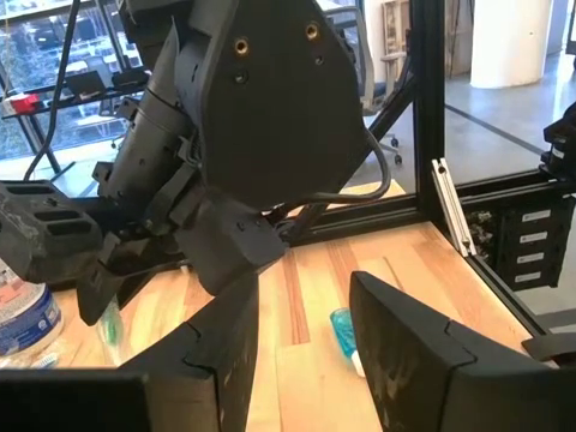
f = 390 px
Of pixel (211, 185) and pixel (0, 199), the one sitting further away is pixel (0, 199).
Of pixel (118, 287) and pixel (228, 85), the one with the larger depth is pixel (118, 287).
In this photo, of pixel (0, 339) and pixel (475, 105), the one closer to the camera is pixel (0, 339).
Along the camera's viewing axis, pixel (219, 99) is 0.123 m out.
